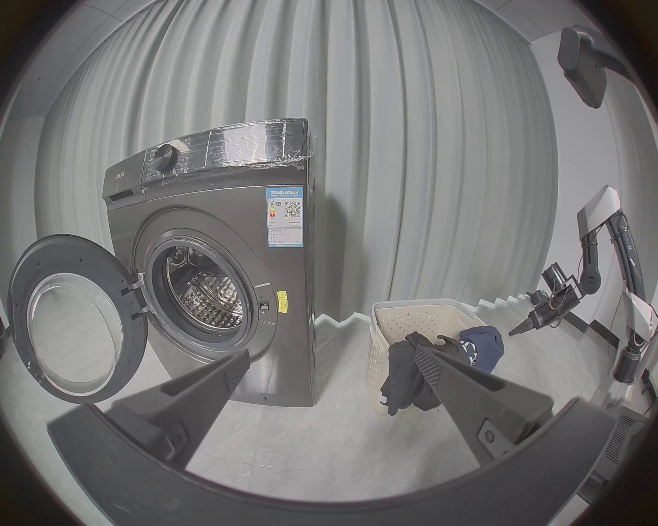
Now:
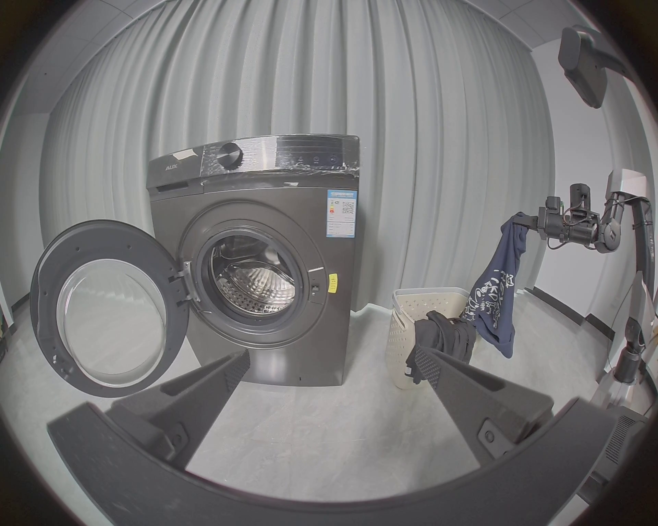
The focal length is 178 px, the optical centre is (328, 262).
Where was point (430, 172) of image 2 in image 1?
[421, 167]
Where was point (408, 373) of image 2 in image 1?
[383, 401]
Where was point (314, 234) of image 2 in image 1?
[255, 244]
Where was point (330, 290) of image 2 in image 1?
[280, 309]
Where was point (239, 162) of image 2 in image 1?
[173, 164]
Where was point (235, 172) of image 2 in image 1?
[170, 176]
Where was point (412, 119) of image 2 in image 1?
[399, 109]
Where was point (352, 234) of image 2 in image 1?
[300, 243]
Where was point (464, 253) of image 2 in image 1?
[461, 258]
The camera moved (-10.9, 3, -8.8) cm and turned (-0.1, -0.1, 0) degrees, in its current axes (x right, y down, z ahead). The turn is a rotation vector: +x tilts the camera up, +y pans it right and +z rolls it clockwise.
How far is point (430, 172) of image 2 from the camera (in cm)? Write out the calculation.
Match in image 1: (421, 167)
Lens distortion: too large to triangulate
Depth by eye ≈ 87.9 cm
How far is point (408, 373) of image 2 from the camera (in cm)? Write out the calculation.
Match in image 1: (383, 401)
Lens distortion: too large to triangulate
Depth by eye ≈ 51.7 cm
